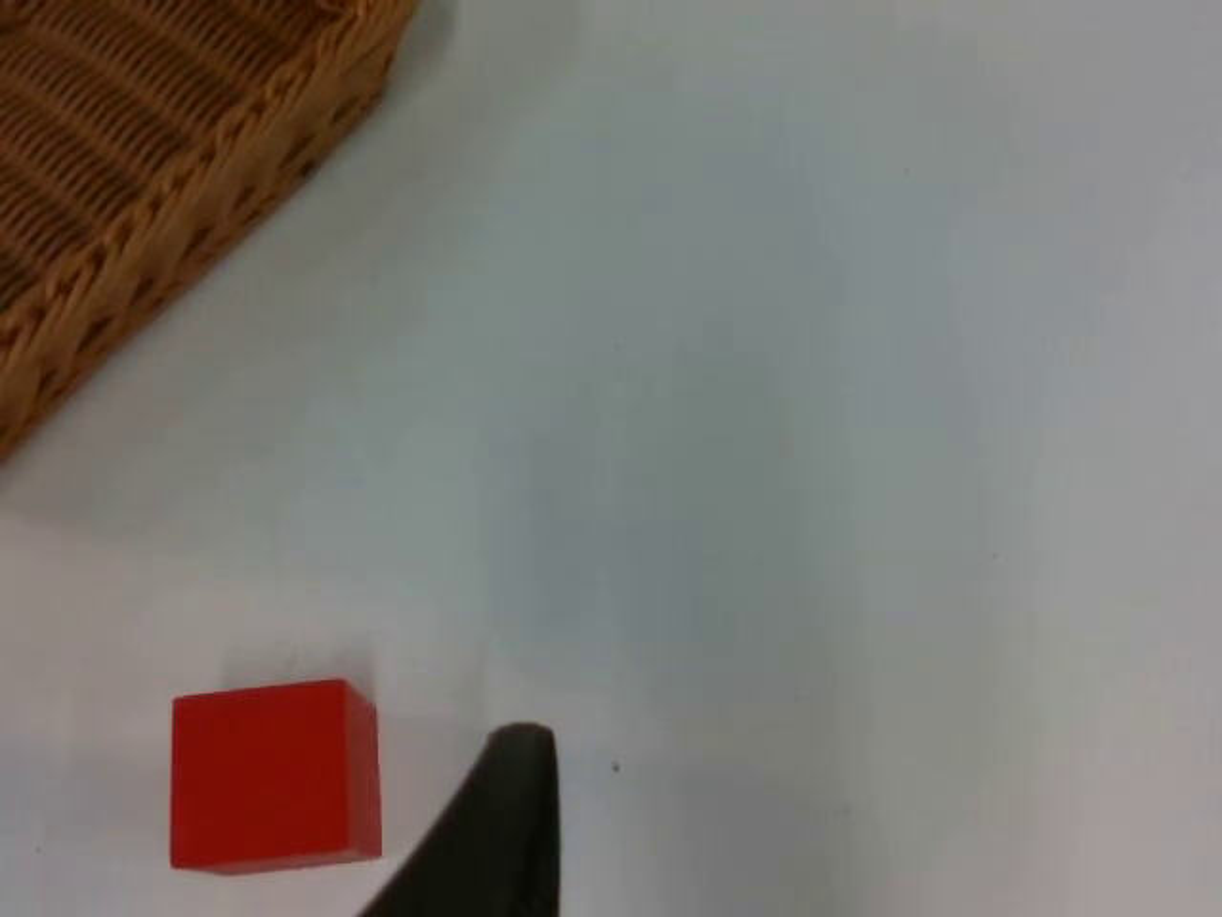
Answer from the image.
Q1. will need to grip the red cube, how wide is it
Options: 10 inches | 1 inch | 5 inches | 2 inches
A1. 2 inches

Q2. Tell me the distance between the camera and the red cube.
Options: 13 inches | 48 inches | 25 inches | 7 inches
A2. 13 inches

